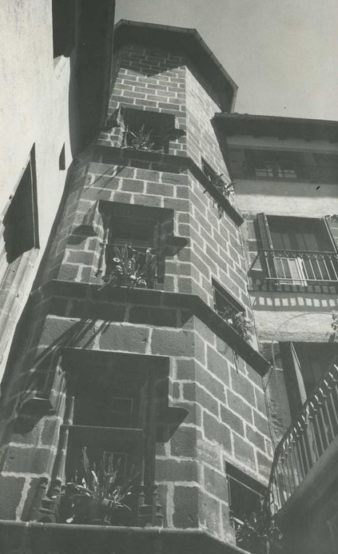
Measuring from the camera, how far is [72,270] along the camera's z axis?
571 centimetres

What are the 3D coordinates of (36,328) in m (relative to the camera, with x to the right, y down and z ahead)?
(-1.38, 0.53, 5.09)

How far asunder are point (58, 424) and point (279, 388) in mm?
2981

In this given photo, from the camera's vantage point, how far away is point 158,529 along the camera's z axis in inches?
140

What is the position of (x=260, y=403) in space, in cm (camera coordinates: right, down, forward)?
(105, 145, 563)

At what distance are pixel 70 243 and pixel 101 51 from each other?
392 cm

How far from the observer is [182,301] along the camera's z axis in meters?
5.50

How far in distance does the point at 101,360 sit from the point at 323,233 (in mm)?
5814

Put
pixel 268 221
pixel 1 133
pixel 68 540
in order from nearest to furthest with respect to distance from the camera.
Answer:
pixel 68 540
pixel 1 133
pixel 268 221

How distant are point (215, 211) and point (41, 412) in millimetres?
4743

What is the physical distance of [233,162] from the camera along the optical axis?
10822 millimetres

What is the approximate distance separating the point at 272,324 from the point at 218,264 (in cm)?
115

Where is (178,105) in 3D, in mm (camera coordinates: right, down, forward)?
(198, -3531, 10089)

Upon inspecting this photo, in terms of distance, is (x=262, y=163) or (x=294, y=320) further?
(x=262, y=163)

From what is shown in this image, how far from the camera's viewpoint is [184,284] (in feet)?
19.2

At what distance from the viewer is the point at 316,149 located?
448 inches

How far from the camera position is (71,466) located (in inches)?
161

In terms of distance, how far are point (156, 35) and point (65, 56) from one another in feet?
19.0

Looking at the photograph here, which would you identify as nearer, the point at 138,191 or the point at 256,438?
the point at 256,438

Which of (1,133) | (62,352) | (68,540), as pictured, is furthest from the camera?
(62,352)

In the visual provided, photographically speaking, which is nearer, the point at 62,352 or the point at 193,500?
the point at 193,500

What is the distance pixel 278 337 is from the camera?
679 centimetres

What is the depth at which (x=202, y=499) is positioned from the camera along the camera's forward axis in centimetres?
393
